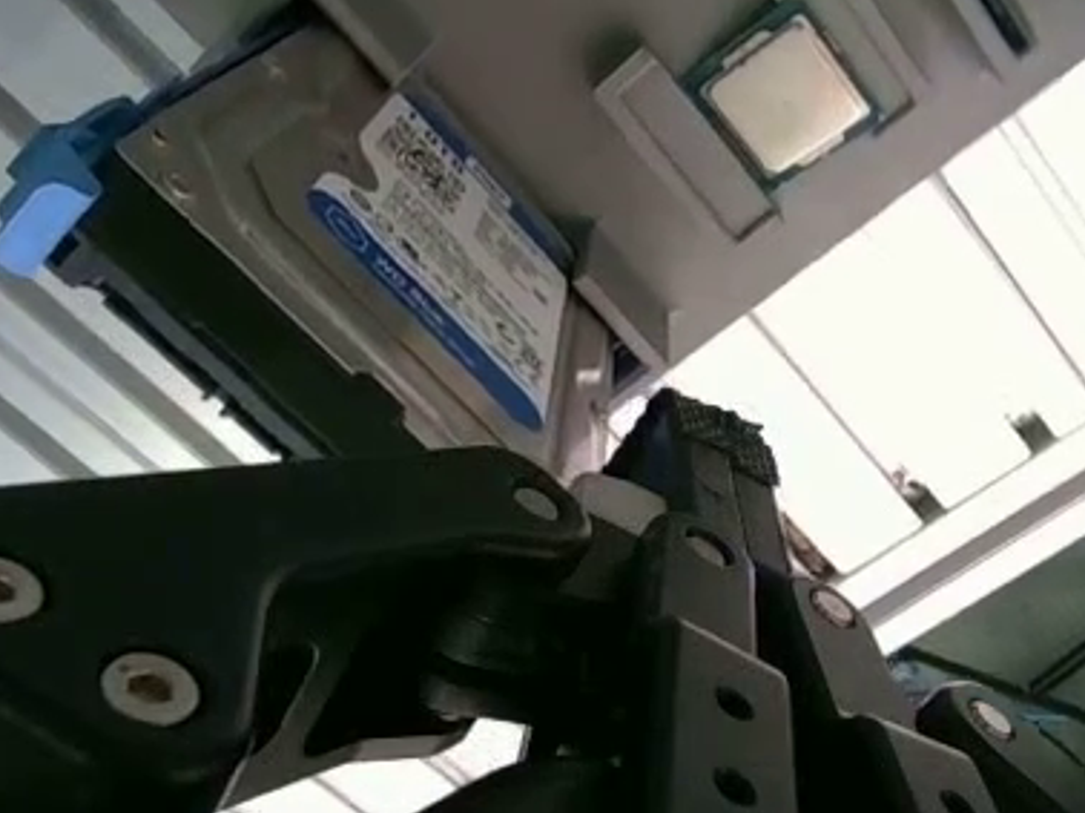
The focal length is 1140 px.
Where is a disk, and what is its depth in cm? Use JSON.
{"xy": [400, 251], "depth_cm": 21.2}
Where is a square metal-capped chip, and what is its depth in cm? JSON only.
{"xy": [785, 101], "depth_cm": 28.1}
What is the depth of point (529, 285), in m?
0.259
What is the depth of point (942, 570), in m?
0.378
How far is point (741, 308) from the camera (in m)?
0.322
